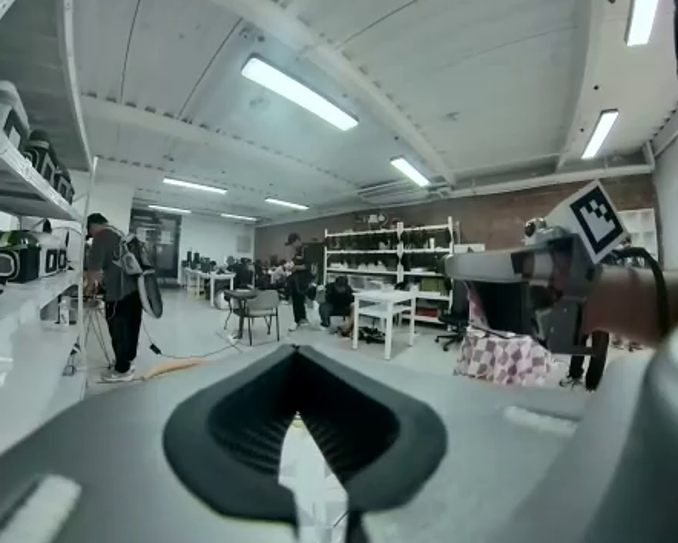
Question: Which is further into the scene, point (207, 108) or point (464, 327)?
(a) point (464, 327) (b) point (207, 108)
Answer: a

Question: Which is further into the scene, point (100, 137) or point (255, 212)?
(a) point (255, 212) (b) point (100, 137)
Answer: a

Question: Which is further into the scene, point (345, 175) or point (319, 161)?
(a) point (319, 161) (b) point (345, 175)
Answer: b

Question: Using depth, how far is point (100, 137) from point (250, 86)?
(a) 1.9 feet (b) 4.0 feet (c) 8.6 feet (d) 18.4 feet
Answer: c

